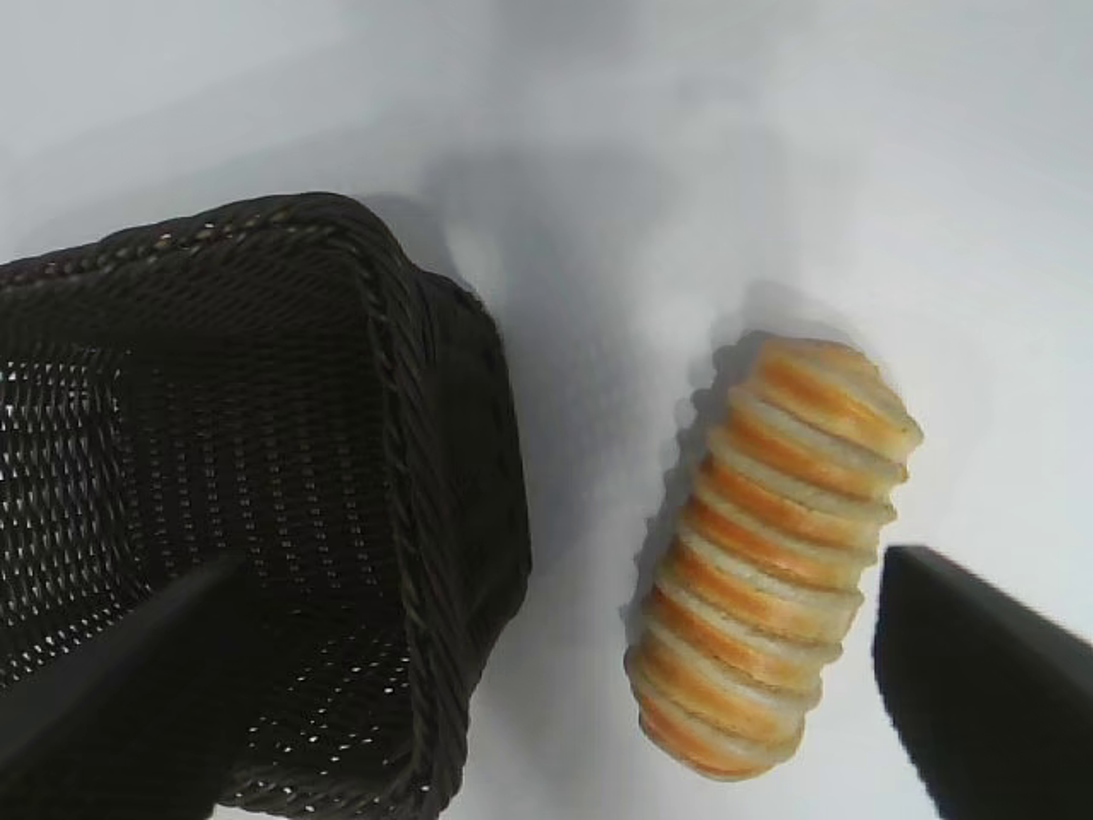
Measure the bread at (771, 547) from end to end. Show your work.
Physical size ≈ 14.0 cm
Opposite edges: (685, 766), (851, 347)
Size in pixels = sqrt((851 - 685)^2 + (766 - 347)^2) = 451 px
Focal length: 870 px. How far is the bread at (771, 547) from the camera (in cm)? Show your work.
Distance = focal length * physical size / size in pixels = 870 * 14.0 / 451 = 27.0 cm
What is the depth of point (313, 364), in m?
0.37
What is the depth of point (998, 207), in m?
0.27
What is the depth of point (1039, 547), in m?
0.27
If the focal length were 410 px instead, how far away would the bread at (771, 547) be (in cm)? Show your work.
Distance = focal length * physical size / size in pixels = 410 * 14.0 / 451 = 12.7 cm
